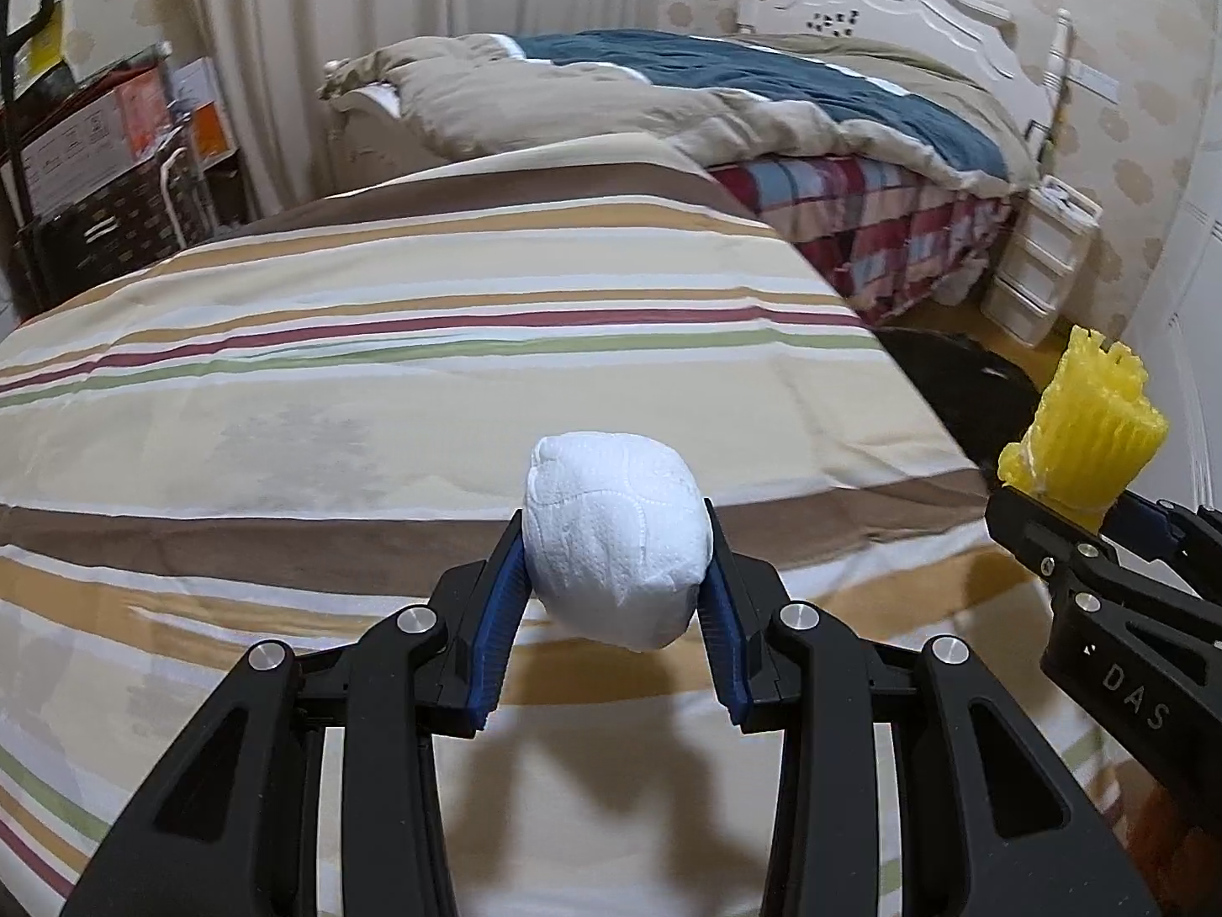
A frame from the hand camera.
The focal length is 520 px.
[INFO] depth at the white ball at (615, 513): 9.5 centimetres
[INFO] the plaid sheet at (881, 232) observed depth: 76.6 centimetres
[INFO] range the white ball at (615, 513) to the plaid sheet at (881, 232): 87.2 centimetres
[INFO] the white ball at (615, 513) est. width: 3.7 centimetres
